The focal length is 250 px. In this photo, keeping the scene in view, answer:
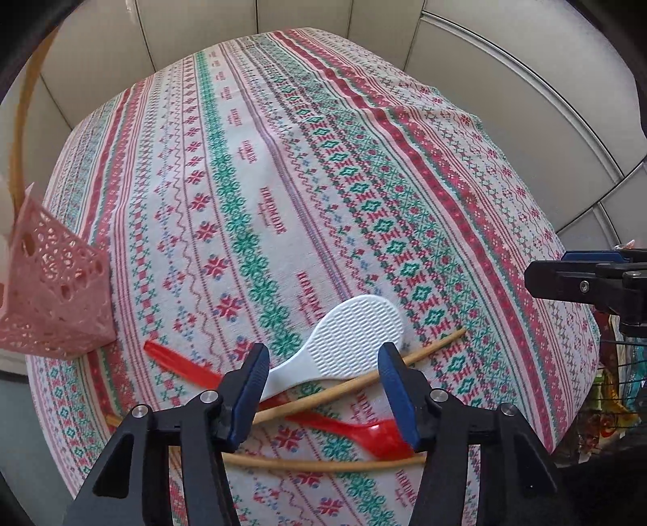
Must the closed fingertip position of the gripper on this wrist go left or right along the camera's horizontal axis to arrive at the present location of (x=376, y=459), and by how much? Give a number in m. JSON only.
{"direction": "right", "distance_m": 0.032}

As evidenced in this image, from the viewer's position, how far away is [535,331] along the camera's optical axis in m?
0.158

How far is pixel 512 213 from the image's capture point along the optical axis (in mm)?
194

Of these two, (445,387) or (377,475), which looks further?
(445,387)

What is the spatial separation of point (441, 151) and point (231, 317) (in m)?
0.240

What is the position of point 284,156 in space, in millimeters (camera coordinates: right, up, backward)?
(-34, 106, -185)

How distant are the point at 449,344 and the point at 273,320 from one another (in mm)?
116

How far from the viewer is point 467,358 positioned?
14.8 cm

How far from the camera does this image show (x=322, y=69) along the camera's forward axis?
249 millimetres

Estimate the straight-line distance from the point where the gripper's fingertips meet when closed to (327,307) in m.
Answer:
0.030

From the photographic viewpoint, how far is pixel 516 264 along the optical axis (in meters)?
0.176

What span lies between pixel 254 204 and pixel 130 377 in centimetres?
15.3

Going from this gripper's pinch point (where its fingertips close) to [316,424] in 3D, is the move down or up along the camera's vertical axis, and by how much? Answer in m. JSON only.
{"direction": "down", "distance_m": 0.047}

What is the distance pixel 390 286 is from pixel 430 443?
0.361 ft

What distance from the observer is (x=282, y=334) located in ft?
0.471

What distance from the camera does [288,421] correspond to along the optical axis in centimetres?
12.9

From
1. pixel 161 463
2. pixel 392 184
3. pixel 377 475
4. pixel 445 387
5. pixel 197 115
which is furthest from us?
pixel 197 115

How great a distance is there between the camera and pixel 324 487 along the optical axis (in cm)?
11.6

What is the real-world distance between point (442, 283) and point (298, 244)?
0.340 feet

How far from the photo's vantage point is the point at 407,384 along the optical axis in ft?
0.276

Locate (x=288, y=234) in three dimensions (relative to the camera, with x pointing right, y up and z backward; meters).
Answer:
(-0.024, 0.033, -0.164)

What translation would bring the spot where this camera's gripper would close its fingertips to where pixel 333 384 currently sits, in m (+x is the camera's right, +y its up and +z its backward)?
(0.005, -0.024, -0.007)

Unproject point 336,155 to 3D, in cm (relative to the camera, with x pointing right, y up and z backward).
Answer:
(1.0, 10.8, -19.1)

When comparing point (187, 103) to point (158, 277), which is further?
point (187, 103)

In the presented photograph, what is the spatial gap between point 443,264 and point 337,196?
0.093m

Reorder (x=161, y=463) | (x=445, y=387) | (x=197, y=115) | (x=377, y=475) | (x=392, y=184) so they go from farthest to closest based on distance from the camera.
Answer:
1. (x=197, y=115)
2. (x=392, y=184)
3. (x=445, y=387)
4. (x=377, y=475)
5. (x=161, y=463)

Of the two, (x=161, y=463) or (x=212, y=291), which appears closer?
(x=161, y=463)
